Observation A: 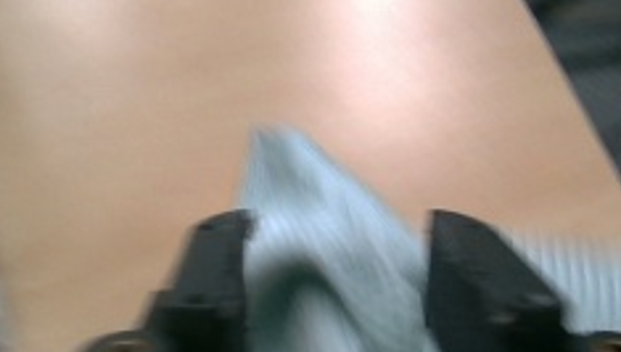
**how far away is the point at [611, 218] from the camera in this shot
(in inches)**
The point at [611, 218] is at a depth of 7.4in.

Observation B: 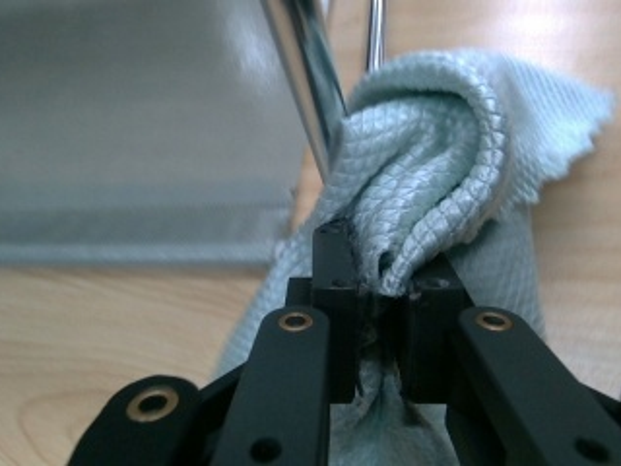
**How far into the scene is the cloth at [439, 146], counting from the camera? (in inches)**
Looking through the camera, the cloth at [439, 146] is about 3.9in away.

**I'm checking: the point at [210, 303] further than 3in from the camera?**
yep

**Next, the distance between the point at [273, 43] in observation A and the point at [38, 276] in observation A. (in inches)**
The Euclidean distance from the point at [273, 43] in observation A to the point at [38, 276] in observation A measures 6.0in.

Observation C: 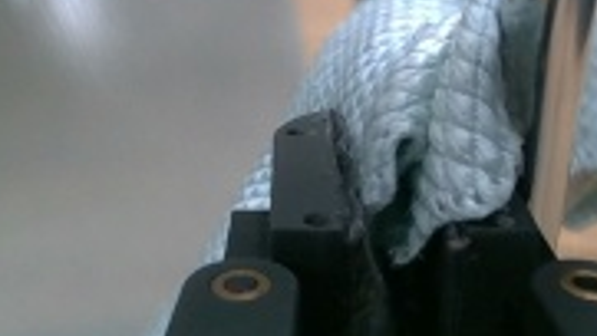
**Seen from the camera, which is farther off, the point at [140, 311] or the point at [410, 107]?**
In this photo, of the point at [140, 311] and the point at [410, 107], the more distant one is the point at [140, 311].

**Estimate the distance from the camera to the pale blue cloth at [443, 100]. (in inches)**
From where the picture was taken, the pale blue cloth at [443, 100] is about 3.4in away.

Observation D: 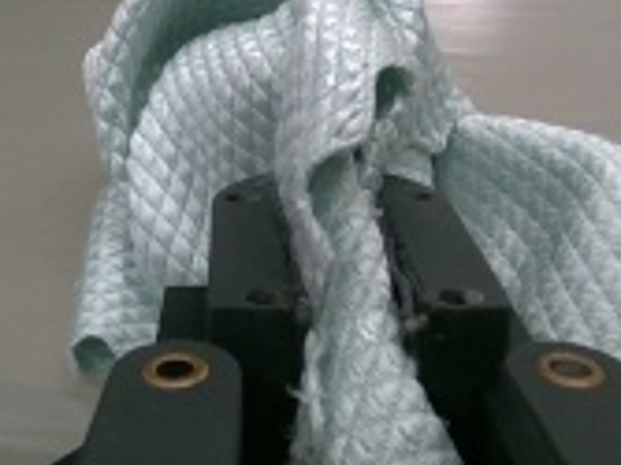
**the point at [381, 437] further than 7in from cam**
nope

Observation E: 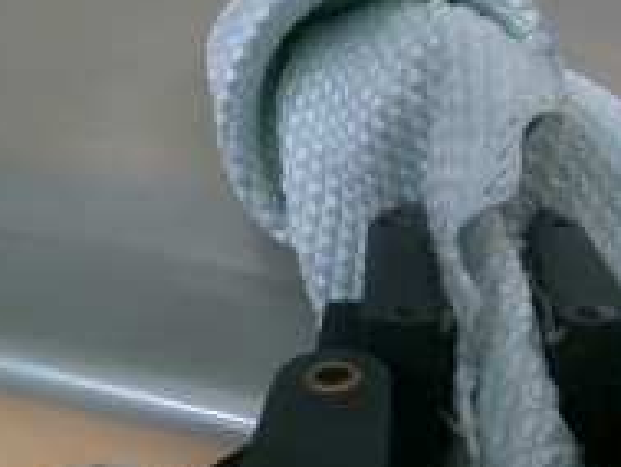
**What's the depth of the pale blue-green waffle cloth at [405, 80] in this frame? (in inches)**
The pale blue-green waffle cloth at [405, 80] is at a depth of 4.0in.

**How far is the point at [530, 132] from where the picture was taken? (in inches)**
Along the camera's viewing axis, the point at [530, 132] is 3.8in out.

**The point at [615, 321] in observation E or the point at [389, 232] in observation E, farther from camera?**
Of the pair the point at [615, 321] in observation E and the point at [389, 232] in observation E, the one farther out is the point at [389, 232] in observation E.

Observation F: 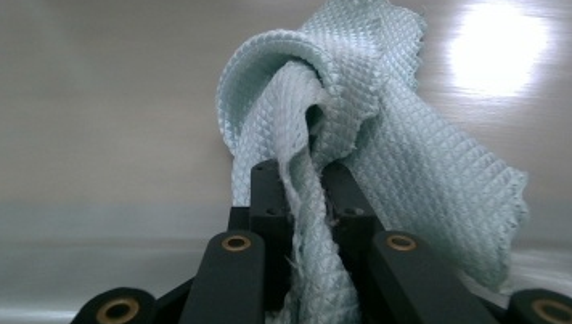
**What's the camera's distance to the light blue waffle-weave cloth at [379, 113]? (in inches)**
In camera coordinates, the light blue waffle-weave cloth at [379, 113] has a depth of 4.2in.

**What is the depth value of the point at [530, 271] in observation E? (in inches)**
The estimated depth of the point at [530, 271] in observation E from the camera is 3.4in.

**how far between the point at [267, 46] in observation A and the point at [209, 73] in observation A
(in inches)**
The distance of the point at [267, 46] in observation A from the point at [209, 73] in observation A is about 1.2in.

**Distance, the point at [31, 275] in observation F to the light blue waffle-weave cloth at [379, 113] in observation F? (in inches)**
The segment joining the point at [31, 275] in observation F and the light blue waffle-weave cloth at [379, 113] in observation F has a length of 6.0in.

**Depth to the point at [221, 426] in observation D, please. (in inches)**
The photo places the point at [221, 426] in observation D at a depth of 2.5in.

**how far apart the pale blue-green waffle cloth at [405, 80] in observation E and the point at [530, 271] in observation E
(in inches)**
The pale blue-green waffle cloth at [405, 80] in observation E and the point at [530, 271] in observation E are 1.3in apart.

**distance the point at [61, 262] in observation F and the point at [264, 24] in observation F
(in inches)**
The actual distance between the point at [61, 262] in observation F and the point at [264, 24] in observation F is close to 6.7in.

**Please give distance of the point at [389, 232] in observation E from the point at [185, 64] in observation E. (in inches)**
The distance from the point at [389, 232] in observation E to the point at [185, 64] in observation E is 5.1in.

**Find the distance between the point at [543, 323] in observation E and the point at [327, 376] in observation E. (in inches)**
The distance of the point at [543, 323] in observation E from the point at [327, 376] in observation E is about 1.0in.

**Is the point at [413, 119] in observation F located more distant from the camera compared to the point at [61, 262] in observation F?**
nope

